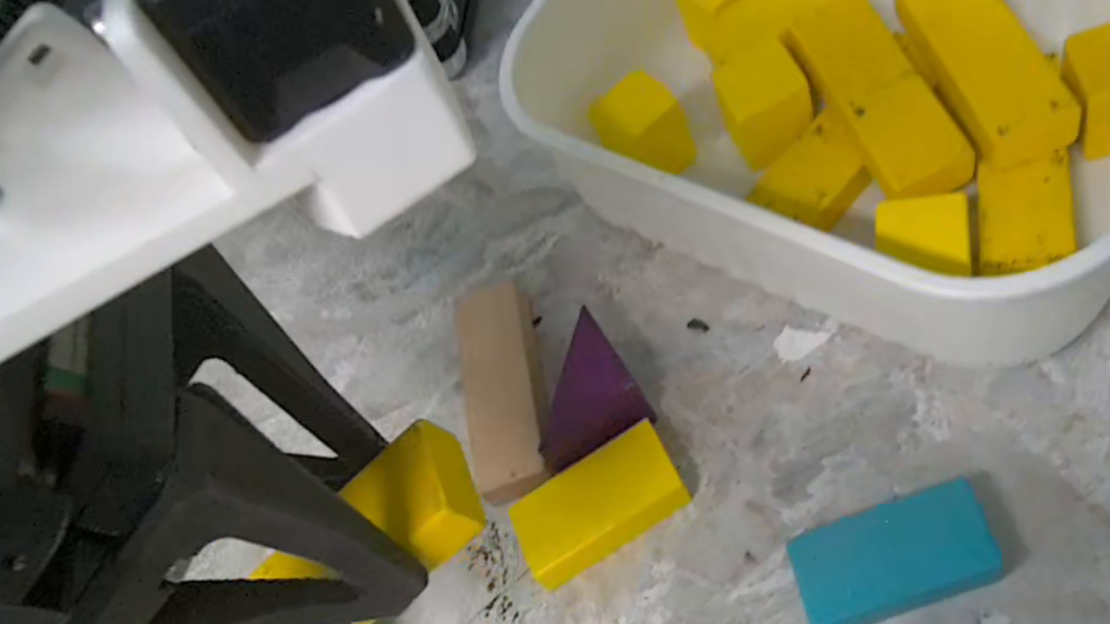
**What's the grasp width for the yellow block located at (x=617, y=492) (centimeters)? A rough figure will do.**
About 3cm

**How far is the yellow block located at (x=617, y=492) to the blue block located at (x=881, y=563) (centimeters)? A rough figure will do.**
About 9cm

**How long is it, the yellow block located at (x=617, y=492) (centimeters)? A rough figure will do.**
About 6cm

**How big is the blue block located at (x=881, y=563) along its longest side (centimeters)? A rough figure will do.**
About 6cm

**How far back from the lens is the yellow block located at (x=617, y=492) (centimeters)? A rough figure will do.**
About 31cm

